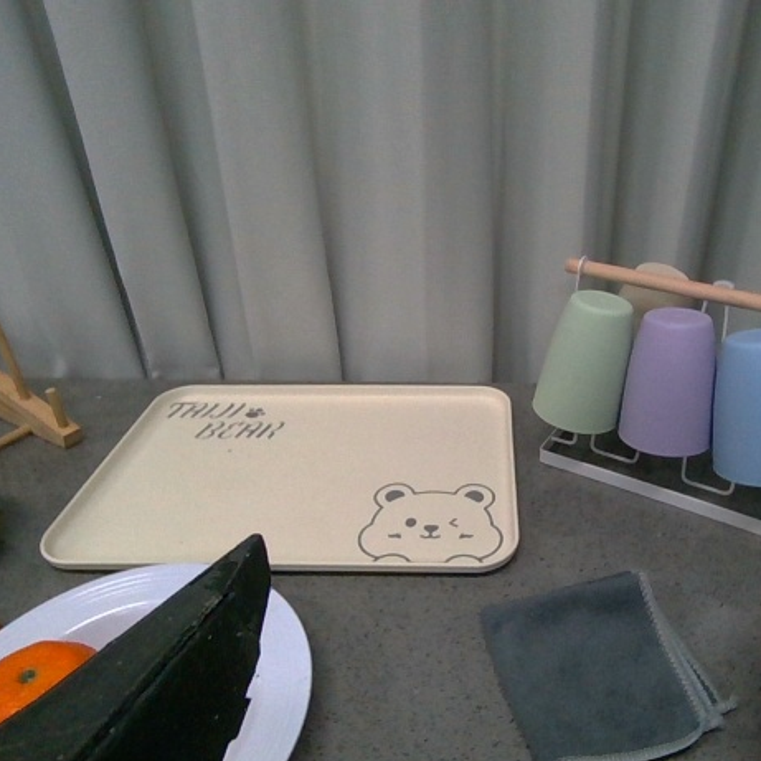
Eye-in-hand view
Where do I need to move, side to side and up and down, to be pointing at the orange in millimeters? Answer: Move the gripper 249 millimeters left and 236 millimeters down.
right of the claw: the grey cloth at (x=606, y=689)? Answer: yes
Given the gripper's current pointing direction, how far ahead of the fingertips is the plate at (x=93, y=611) in millimeters? Answer: About 232 millimeters, forward only.
Say whether the arm needs to shift left or right to align with the plate at (x=93, y=611). Answer: Looks like left.
Operator here: in the gripper camera, should I jog up or down to aim at the plate at (x=93, y=611)? Answer: Should be down.
